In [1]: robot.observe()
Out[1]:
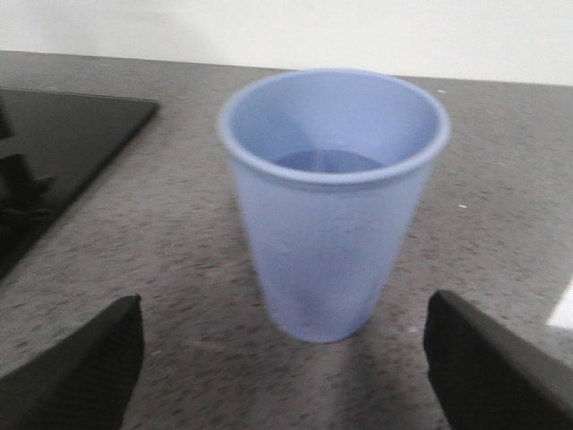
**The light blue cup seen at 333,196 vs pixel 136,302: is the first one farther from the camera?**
Yes

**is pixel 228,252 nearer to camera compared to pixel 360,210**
No

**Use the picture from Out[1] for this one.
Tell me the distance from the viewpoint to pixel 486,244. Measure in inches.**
10.1

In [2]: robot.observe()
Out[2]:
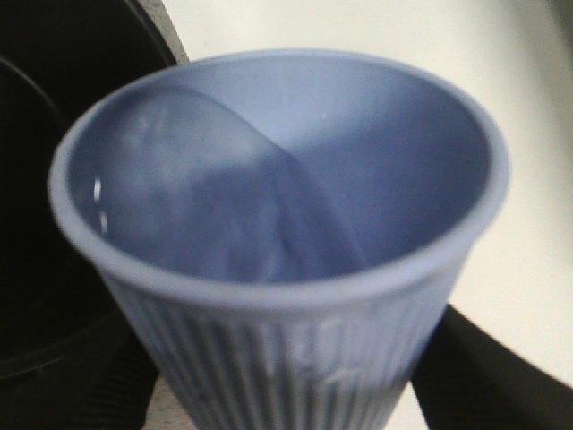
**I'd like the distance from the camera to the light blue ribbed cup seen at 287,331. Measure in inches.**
2.3

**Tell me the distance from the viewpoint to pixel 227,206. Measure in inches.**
5.0

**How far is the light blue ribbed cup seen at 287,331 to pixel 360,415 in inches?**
1.6

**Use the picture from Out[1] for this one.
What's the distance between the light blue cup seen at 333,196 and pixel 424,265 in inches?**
5.1

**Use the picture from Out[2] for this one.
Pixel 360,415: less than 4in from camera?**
Yes

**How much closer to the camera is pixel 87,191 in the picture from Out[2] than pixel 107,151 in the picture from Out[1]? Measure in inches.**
9.7

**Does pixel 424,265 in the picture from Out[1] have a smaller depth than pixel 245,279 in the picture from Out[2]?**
No

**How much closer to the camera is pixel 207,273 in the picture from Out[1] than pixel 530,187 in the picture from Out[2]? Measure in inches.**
2.9

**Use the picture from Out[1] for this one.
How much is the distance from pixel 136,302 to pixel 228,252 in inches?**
5.7

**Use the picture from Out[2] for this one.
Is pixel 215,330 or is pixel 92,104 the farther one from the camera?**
pixel 92,104

